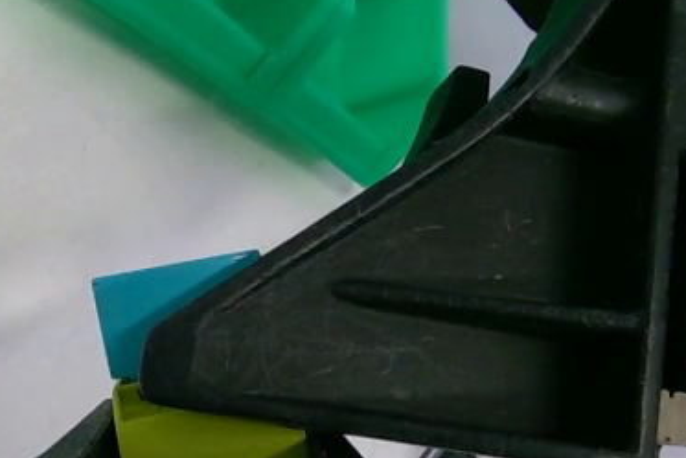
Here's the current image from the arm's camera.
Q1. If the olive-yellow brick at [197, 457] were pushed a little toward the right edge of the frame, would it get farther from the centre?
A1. no

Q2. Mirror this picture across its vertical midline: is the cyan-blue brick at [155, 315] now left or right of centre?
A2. right

